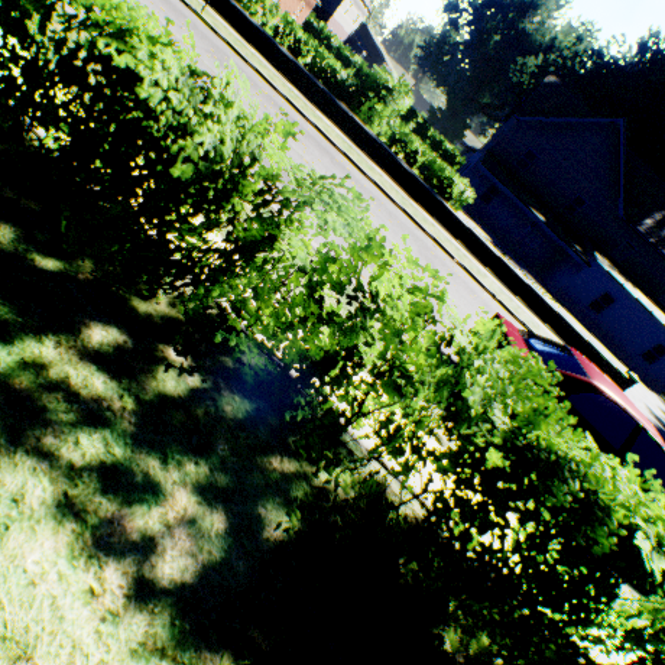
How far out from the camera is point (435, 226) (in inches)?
685

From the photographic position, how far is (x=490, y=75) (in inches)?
2796

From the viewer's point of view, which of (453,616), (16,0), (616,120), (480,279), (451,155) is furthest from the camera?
(451,155)

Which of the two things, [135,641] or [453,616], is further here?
[453,616]

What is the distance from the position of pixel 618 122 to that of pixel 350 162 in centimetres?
2727

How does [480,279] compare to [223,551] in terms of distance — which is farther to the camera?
[480,279]

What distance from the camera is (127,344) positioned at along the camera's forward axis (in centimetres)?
345

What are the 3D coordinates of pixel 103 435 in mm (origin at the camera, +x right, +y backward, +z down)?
(-1424, -2867, 629)

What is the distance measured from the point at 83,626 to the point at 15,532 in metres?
0.54

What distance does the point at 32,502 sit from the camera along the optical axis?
2.38 meters

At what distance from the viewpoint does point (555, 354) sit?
7222 mm

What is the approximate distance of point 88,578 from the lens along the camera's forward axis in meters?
2.36

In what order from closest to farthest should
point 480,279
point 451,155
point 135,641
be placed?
1. point 135,641
2. point 480,279
3. point 451,155

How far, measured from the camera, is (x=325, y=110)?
699 inches

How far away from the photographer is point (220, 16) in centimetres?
1699

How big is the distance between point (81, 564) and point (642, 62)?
62.4m

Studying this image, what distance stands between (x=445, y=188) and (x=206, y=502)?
17.8m

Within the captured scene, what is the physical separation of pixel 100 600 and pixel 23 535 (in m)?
0.49

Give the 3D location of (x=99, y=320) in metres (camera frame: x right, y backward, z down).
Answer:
(-1.76, -3.40, -0.10)

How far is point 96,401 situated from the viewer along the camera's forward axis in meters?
2.97

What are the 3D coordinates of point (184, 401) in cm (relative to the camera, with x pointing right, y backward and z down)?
(-112, -350, 50)

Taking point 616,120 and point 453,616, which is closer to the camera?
point 453,616

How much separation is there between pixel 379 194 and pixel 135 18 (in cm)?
1255
